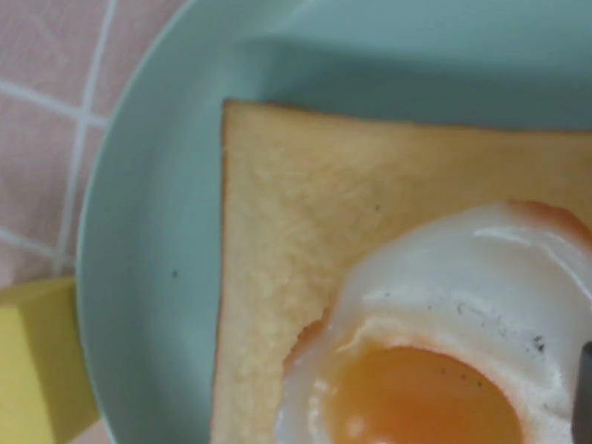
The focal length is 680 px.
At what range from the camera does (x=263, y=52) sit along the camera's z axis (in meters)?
0.169

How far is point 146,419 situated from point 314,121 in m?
0.089

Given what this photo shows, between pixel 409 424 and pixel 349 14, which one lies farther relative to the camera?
pixel 349 14

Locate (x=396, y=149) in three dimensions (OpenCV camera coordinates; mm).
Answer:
(22, -16, 146)

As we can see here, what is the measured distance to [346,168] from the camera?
0.486ft

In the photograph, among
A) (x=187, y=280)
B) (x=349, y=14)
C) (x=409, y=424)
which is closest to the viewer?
(x=409, y=424)

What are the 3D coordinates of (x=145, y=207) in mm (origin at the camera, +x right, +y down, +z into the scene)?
(-37, -4, 175)

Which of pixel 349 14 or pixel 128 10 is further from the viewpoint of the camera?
pixel 128 10

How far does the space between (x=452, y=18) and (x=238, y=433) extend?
0.110m

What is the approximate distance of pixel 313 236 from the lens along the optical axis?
0.152 m

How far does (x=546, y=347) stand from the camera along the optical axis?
0.342ft

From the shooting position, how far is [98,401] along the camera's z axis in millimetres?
173

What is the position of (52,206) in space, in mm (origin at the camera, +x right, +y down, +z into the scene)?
(-67, -4, 197)

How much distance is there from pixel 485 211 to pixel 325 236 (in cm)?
4.4

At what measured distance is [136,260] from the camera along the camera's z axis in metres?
0.177

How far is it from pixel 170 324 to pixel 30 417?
1.51 inches

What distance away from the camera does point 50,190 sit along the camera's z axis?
0.197 m

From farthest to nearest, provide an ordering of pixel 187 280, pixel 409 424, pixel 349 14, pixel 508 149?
pixel 187 280 → pixel 349 14 → pixel 508 149 → pixel 409 424

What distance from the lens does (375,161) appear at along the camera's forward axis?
14.7 cm

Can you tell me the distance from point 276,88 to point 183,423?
91 mm

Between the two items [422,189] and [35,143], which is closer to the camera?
[422,189]

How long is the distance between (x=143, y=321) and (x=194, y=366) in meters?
0.018

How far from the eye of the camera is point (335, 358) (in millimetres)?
111
